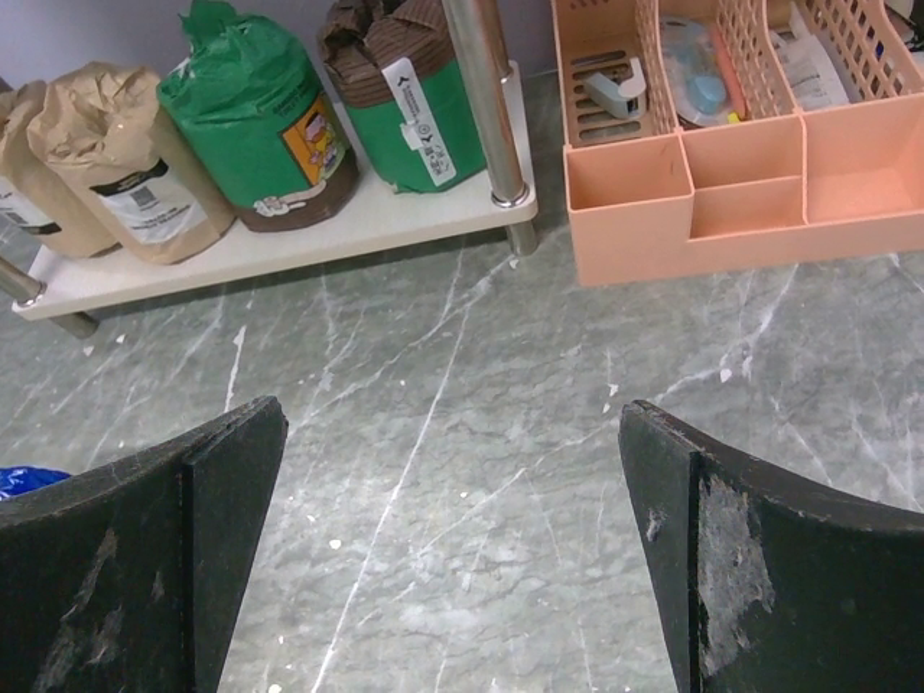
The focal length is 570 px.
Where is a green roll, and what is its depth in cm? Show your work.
Pixel: (253, 123)
Endpoints: (195, 153), (315, 73)
Span in pixels = √((315 − 195)² + (153 − 73)²) = 144 px
Actual span ≈ 10.8 cm
Depth = focal length × actual span / span in pixels = 570 × 10.8 / 144 = 42.8 cm
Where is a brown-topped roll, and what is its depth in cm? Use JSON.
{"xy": [397, 93], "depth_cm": 38.1}
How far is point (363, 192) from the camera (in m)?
0.490
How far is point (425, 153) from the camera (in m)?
0.429
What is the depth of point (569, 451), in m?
0.396
